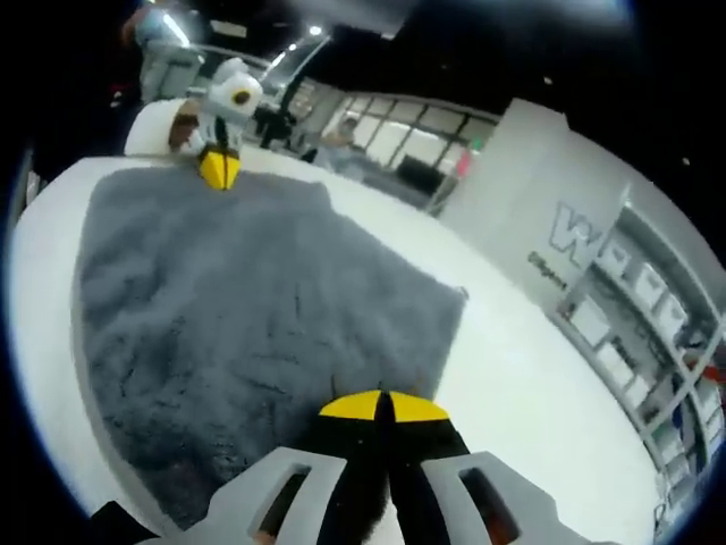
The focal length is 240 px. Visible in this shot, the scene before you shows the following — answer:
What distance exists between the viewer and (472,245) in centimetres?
254.1

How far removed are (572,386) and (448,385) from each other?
356 mm

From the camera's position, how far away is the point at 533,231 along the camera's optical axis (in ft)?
6.969

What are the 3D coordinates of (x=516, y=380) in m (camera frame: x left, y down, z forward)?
(-0.158, 0.112, 0.227)

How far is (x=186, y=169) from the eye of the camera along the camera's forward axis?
222 mm

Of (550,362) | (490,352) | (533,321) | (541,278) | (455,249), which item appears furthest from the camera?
(541,278)

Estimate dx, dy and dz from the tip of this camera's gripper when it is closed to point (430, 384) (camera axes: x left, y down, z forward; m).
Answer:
(-0.025, 0.016, 0.028)

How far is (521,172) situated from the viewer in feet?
6.902

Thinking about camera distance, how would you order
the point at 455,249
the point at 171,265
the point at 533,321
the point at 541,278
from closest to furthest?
the point at 171,265, the point at 533,321, the point at 455,249, the point at 541,278

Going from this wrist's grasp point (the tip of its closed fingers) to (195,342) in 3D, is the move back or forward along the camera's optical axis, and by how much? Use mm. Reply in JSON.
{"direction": "back", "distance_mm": 34}

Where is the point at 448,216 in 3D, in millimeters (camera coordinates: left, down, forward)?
(-818, -774, 2657)

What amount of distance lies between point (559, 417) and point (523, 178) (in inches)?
105.04

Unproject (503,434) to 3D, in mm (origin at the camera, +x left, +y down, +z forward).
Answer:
(-99, 121, 146)

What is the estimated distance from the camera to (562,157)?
5.850 feet

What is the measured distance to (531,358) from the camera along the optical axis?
12.04 inches

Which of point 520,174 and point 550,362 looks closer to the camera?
point 550,362

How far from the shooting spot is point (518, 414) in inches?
6.91

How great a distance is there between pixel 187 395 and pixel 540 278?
2682mm

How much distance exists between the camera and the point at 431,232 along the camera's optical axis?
67.7 centimetres

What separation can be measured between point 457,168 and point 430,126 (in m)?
2.010

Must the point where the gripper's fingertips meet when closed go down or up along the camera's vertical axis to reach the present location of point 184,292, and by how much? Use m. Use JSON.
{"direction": "up", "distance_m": 0.050}

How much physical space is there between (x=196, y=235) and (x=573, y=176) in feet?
9.650

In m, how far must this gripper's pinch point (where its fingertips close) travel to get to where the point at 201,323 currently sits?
0.115

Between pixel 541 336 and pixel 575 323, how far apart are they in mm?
1703

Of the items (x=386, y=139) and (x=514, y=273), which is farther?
(x=386, y=139)

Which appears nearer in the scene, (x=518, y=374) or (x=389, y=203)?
(x=518, y=374)

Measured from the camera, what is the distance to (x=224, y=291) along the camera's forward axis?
129mm
